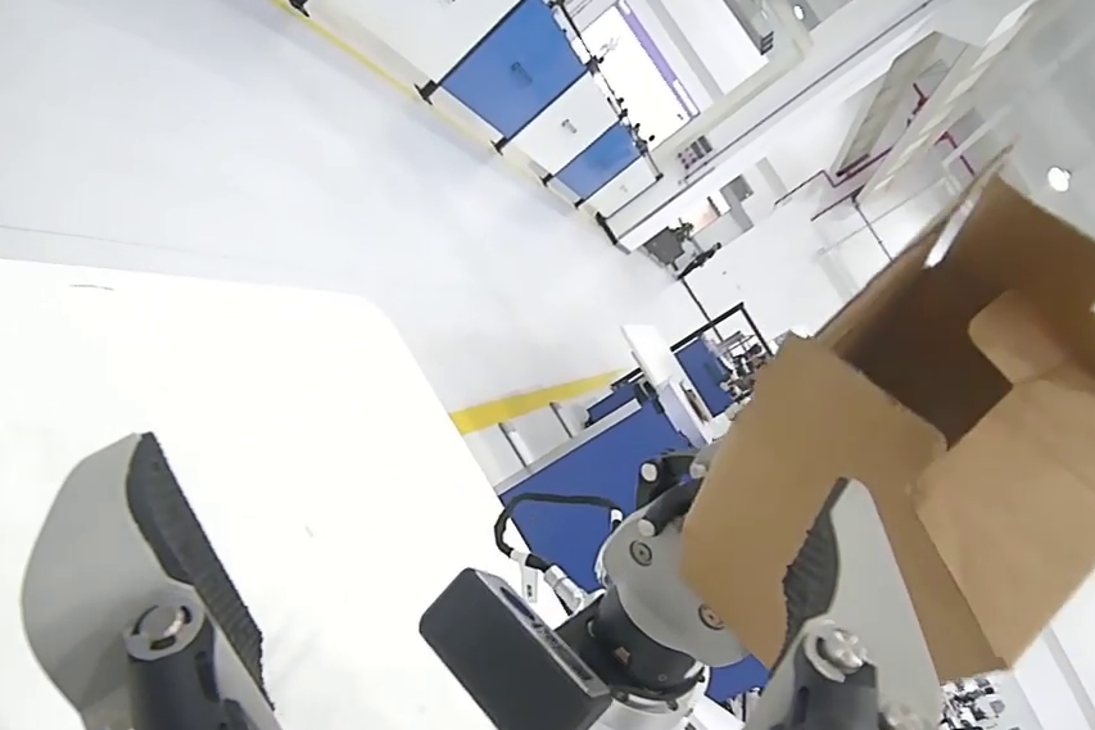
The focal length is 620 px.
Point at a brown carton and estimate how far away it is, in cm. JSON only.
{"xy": [971, 386], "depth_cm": 16.4}
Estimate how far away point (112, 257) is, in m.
1.37
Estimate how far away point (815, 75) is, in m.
5.17
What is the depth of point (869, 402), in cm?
14.2
